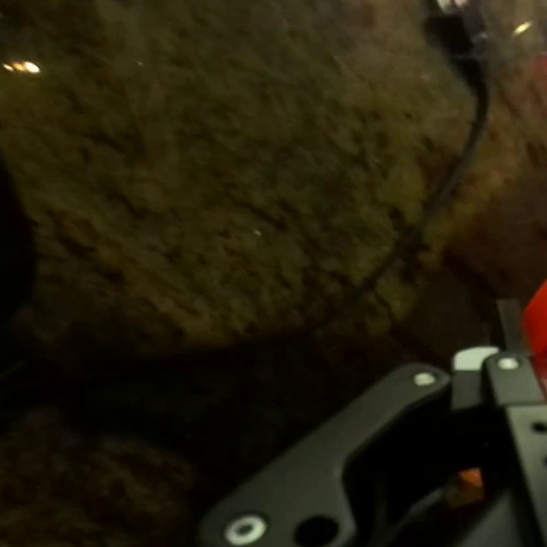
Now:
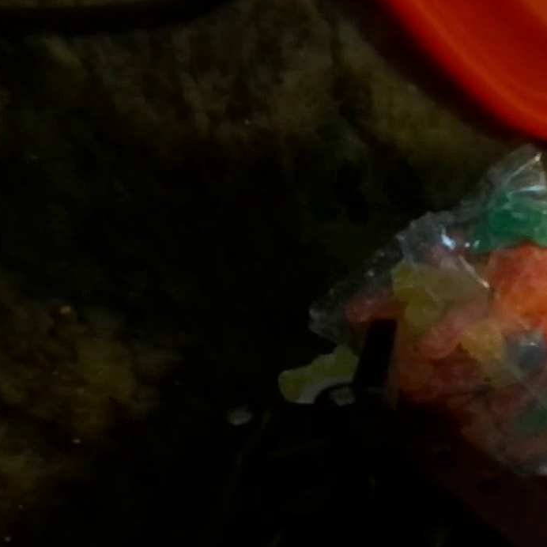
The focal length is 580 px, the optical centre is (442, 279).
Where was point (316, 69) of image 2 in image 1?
[383, 327]
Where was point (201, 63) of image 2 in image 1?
[329, 341]
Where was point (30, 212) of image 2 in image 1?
[253, 434]
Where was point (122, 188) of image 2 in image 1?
[298, 410]
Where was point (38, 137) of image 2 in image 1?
[255, 397]
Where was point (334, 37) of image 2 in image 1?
[389, 311]
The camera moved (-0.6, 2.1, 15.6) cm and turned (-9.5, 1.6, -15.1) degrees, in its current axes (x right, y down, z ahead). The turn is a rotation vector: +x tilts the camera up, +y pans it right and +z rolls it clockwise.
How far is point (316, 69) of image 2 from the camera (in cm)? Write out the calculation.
In image 1: (383, 327)
Lens distortion: small
Without the rotation = (383, 327) rotated by (9.5, -1.6, 15.1) degrees = (369, 212)
Parallax in y = 212 - 69 = 143 px
Pixels from centre = 212 - 279 = -67 px
Depth = (focal length * move down - pixels from centre * move ahead) / parallax = (580 * 2.1 - (-67) * 15.6) / 143 = (1218 - (-1045.2)) / 143 = 2263.2 / 143 = 15.8 cm
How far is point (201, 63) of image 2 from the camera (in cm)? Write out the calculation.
In image 1: (329, 341)
Lens distortion: small
Without the rotation = (329, 341) rotated by (9.5, -1.6, 15.1) degrees = (313, 212)
Parallax in y = 212 - 63 = 149 px
Pixels from centre = 212 - 279 = -67 px
Depth = (focal length * move down - pixels from centre * move ahead) / parallax = (580 * 2.1 - (-67) * 15.6) / 149 = (1218 - (-1045.2)) / 149 = 2263.2 / 149 = 15.2 cm
